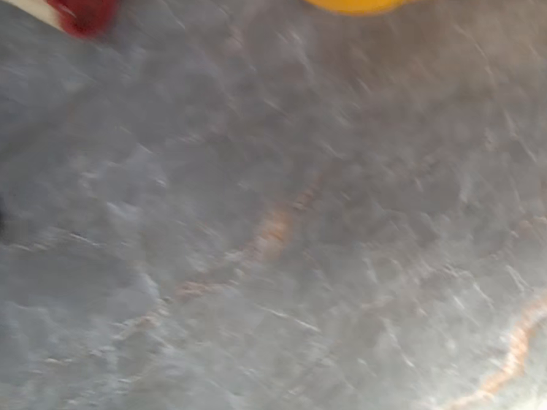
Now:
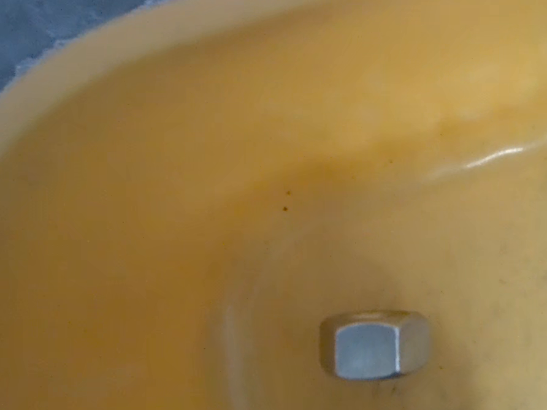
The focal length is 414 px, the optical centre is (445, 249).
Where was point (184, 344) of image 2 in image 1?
out of view
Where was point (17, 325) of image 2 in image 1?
out of view
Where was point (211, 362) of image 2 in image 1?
out of view
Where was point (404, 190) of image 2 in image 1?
out of view
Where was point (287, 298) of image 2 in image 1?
out of view
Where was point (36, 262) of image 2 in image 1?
out of view
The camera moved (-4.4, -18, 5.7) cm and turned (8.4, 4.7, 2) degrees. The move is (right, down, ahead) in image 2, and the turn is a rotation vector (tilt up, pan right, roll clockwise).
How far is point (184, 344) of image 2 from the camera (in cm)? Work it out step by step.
In image 1: out of view, so can't triangulate
Estimated depth: about 9.9 cm
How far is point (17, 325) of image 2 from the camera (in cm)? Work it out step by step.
In image 1: out of view, so can't triangulate
Estimated depth: about 6.2 cm
